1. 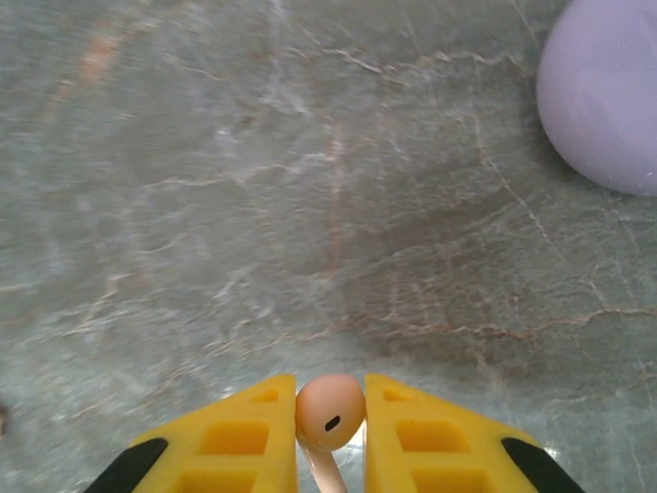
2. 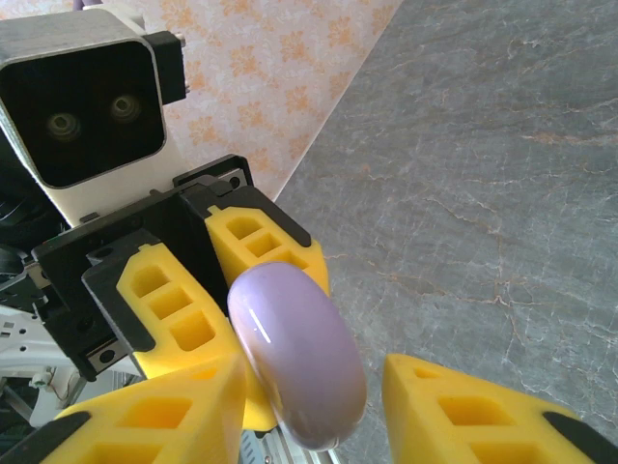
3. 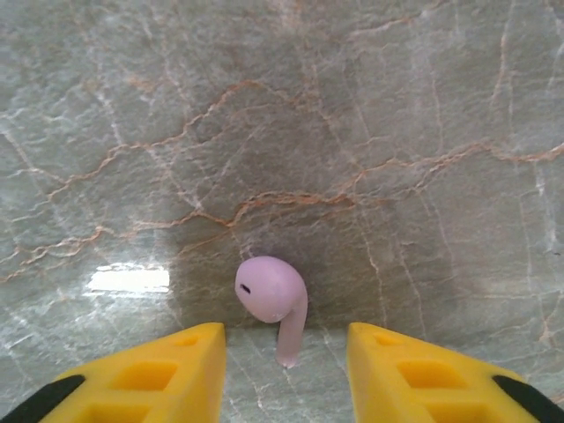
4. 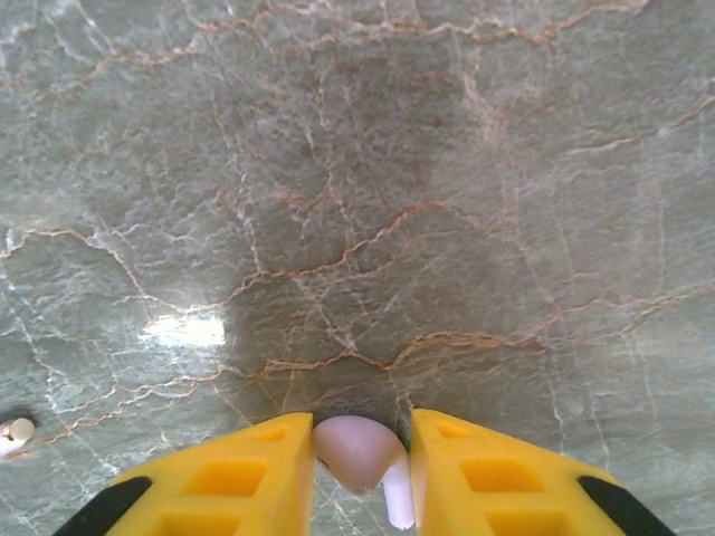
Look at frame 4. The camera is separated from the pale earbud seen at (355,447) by 3.3in.
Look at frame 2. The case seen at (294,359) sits 3.1in from the camera.
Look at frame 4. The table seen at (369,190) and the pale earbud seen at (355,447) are 1.9in apart.
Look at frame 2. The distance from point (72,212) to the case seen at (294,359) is 4.2in.
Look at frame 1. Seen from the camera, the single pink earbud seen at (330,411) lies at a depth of 3.3in.
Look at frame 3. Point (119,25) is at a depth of 2.8in.
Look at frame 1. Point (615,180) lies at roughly 3.2in from the camera.
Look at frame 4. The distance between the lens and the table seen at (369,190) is 2.9in.
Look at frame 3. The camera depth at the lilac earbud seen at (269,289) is 3.2in.
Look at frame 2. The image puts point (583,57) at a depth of 14.3in.
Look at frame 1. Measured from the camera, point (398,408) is 2.9in away.
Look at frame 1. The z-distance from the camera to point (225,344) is 5.0in.
